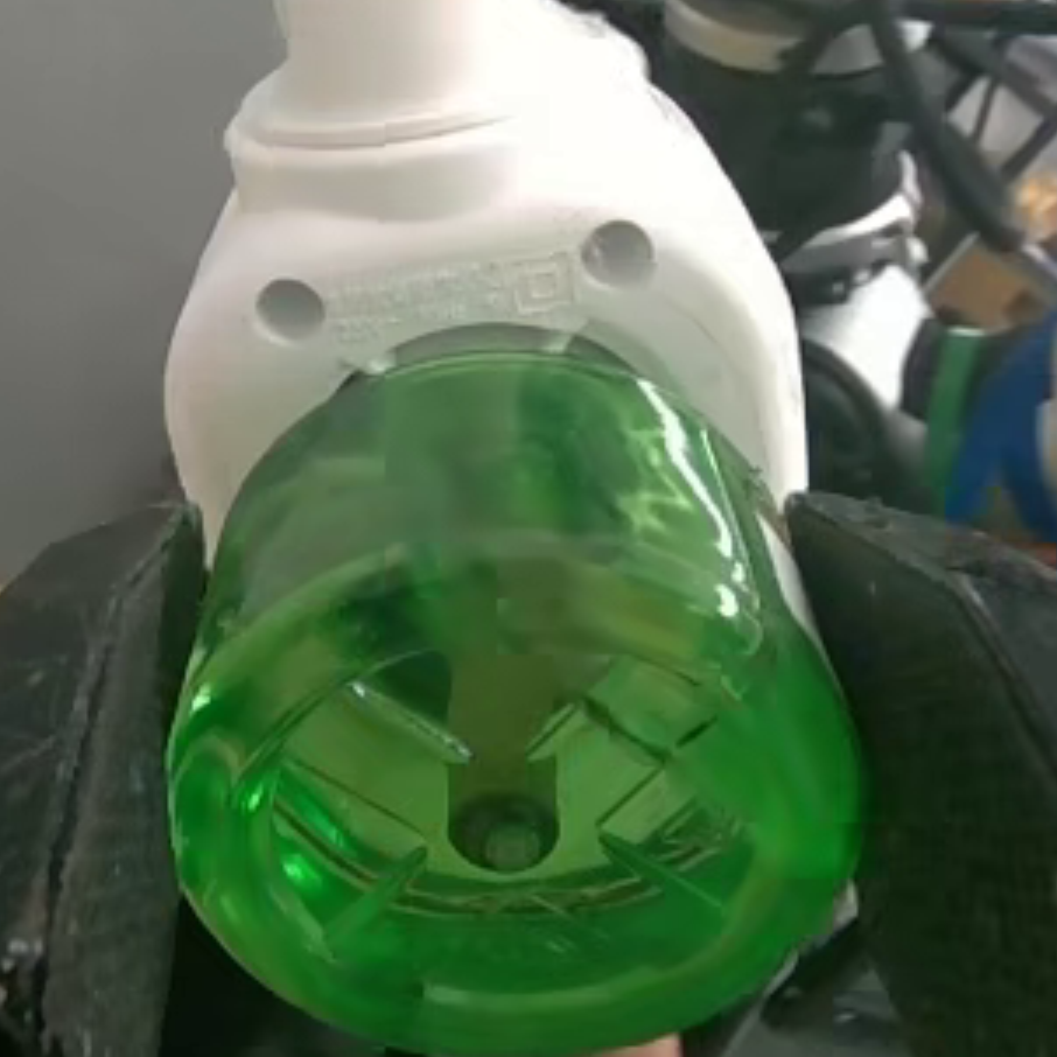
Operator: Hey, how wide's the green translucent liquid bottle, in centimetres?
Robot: 4.0 cm
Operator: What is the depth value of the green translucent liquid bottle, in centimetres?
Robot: 8.5 cm
